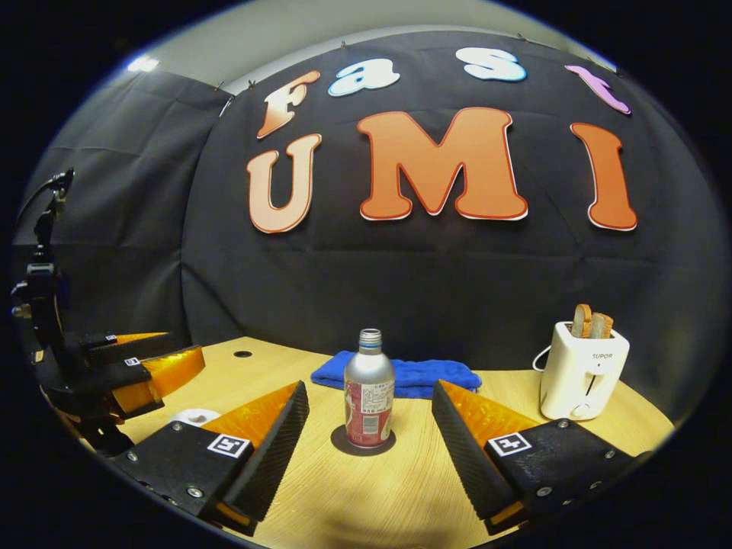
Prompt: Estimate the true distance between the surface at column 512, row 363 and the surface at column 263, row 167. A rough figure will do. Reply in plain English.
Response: Just about 1.02 meters.

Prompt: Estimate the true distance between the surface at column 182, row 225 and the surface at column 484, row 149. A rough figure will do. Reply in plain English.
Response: Just about 1.24 meters.

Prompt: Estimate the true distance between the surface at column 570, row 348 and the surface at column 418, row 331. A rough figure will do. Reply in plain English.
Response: Just about 0.36 meters.

